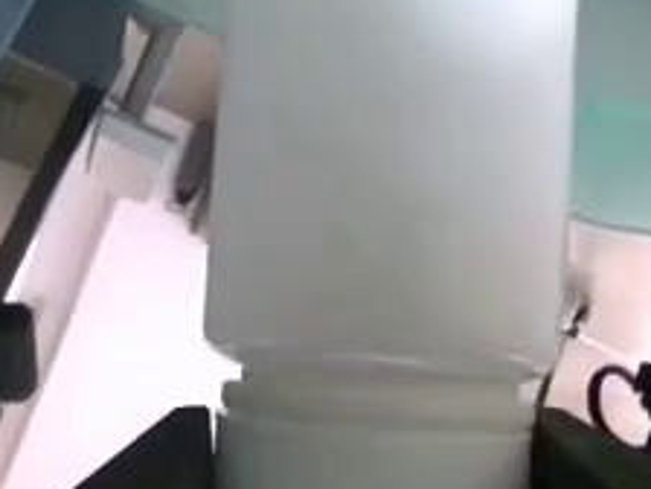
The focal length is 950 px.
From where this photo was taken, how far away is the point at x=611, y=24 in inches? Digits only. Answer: 6.3
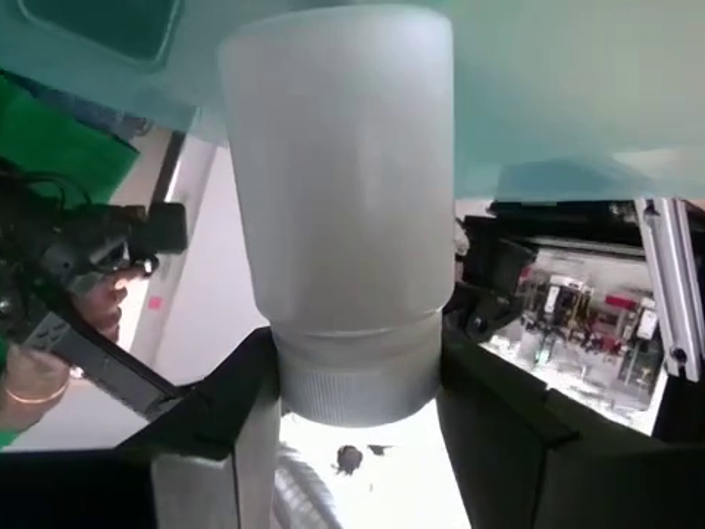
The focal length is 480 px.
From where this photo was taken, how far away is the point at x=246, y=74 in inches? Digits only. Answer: 2.8
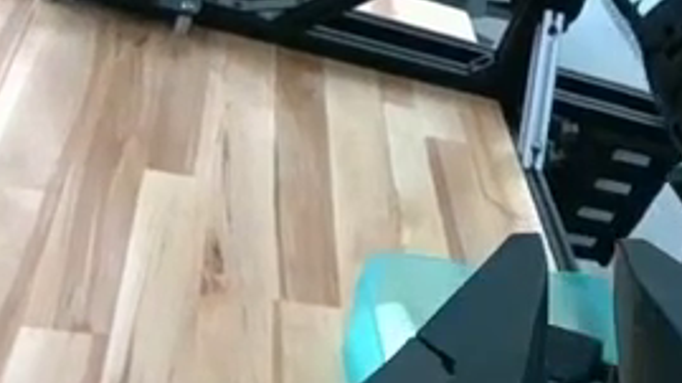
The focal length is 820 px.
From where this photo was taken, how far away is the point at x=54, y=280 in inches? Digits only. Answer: 19.8
